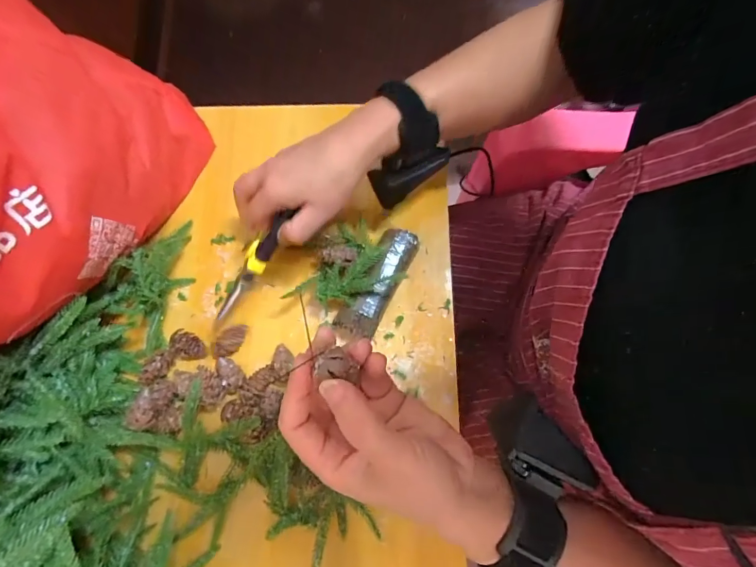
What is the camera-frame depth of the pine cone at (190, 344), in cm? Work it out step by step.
Opposite edges: (168, 346), (206, 346)
Actual span across the view ~ 3.5 cm
Apparent span = 206 - 168 = 38 px
Focal length ~ 410 px
Distance from the camera = focal length * actual span / apparent span = 410 * 3.5 / 38 = 37.8 cm
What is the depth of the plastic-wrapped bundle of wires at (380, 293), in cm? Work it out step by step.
Opposite edges: (404, 229), (347, 340)
Actual span across the view ~ 11.9 cm
Apparent span = sqrt((404 - 347)**2 + (340 - 229)**2) = 125 px
Distance from the camera = focal length * actual span / apparent span = 410 * 11.9 / 125 = 39.0 cm
